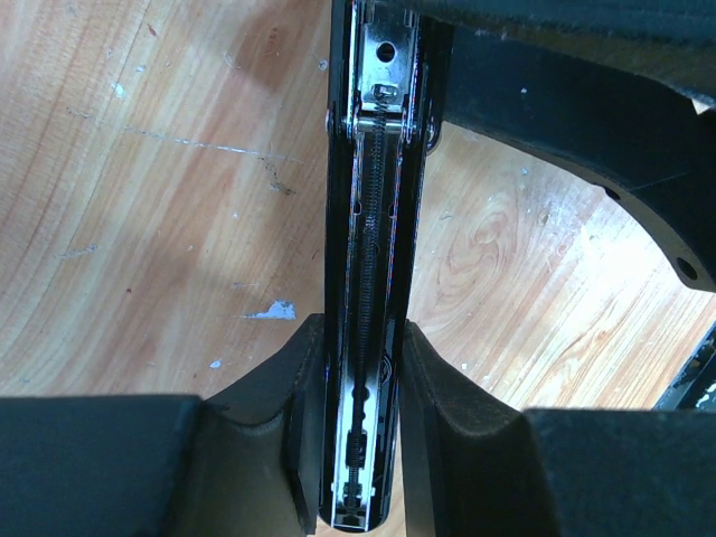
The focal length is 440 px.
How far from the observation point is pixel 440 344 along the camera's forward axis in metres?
0.181

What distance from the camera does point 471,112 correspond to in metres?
0.108

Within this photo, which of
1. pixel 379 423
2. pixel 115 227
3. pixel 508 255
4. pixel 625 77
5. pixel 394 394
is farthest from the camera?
pixel 508 255

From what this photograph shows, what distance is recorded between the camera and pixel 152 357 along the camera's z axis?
5.64 inches

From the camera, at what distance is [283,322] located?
155 mm

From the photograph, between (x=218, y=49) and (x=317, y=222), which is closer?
(x=218, y=49)

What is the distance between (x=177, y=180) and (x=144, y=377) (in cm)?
6.7

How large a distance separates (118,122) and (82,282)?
4.8 centimetres

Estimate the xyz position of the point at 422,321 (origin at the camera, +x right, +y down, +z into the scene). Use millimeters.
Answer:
(23, 20, 175)

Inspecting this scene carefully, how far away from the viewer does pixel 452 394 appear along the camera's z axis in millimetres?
84

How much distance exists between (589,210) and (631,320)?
71 mm

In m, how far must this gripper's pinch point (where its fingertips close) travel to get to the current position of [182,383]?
0.065

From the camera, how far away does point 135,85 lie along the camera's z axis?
0.117m

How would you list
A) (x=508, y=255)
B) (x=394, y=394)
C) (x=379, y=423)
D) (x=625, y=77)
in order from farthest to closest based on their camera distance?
1. (x=508, y=255)
2. (x=625, y=77)
3. (x=394, y=394)
4. (x=379, y=423)

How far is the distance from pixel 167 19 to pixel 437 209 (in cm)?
10.1

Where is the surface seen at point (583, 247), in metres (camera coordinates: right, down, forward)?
(0.095, -0.011, 0.190)

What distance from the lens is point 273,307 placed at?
15.1 centimetres

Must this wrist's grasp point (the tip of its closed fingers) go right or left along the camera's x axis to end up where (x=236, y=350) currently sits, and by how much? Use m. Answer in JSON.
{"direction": "left", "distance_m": 0.044}

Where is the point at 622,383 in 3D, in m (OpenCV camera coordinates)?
(0.138, 0.059, 0.231)

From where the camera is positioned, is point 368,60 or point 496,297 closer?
point 368,60

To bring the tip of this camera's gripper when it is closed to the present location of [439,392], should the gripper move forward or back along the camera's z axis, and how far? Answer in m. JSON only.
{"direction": "back", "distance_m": 0.065}

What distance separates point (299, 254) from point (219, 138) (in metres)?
0.044

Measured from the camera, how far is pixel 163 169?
126 mm

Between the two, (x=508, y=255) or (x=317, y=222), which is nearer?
(x=317, y=222)

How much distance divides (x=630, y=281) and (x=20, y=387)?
246 mm

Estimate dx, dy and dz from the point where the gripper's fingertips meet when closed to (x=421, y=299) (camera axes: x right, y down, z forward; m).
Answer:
(0.023, -0.008, 0.021)

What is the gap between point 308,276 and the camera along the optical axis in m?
0.152
